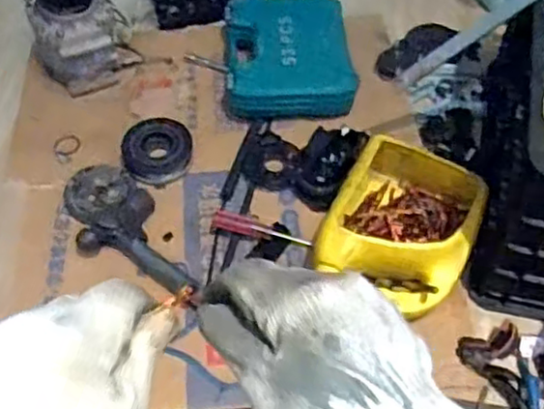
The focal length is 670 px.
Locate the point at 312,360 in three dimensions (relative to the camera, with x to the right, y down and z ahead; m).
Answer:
(0.017, 0.066, 0.288)

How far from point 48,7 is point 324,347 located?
92.0cm

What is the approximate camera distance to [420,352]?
320 mm

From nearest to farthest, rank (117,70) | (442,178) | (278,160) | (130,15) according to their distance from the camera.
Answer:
(442,178) < (278,160) < (117,70) < (130,15)

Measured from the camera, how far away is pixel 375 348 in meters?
0.294

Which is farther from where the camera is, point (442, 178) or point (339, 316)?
point (442, 178)

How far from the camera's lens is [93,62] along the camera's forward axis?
1100 millimetres

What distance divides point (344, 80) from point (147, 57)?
354 millimetres

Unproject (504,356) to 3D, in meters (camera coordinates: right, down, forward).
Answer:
(0.292, 0.190, 0.845)

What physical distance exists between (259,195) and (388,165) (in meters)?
0.194

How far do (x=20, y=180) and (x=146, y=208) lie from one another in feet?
0.691

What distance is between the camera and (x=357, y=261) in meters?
0.815

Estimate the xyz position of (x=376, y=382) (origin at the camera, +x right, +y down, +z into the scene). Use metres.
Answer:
(0.044, 0.076, 0.286)

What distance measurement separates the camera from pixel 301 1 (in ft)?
3.832

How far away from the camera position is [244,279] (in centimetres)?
31.6

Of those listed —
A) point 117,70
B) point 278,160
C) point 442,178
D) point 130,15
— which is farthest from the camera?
point 130,15

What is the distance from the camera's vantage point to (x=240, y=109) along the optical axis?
42.46 inches

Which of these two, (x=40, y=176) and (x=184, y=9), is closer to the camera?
(x=40, y=176)

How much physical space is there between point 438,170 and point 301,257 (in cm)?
21.7

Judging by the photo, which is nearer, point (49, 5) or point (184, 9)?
point (49, 5)

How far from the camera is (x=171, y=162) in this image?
1.019m

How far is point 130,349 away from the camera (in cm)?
32.2

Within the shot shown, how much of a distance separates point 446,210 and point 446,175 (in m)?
0.063
